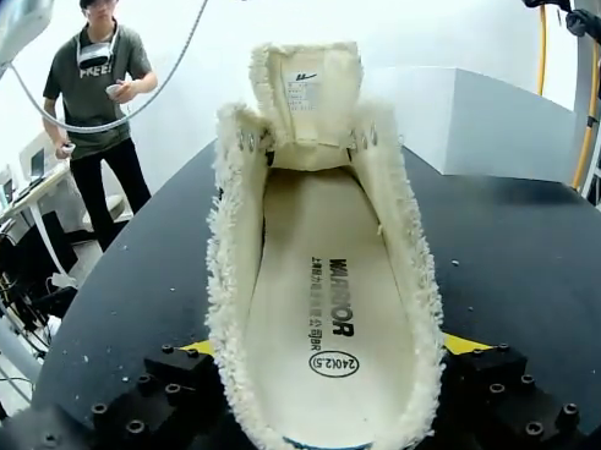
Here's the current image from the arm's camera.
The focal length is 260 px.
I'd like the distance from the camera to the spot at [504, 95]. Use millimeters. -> It's about 221 millimeters away.
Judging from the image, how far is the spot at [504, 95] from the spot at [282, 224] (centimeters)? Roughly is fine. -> About 32 centimeters, straight-line.
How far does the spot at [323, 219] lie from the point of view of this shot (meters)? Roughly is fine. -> The camera is 0.16 meters from the spot at [323, 219].
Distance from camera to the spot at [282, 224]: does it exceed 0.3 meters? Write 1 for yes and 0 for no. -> 0
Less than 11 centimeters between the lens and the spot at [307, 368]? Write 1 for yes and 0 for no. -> 1
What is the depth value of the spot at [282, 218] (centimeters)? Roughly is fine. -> It's 16 centimeters away.
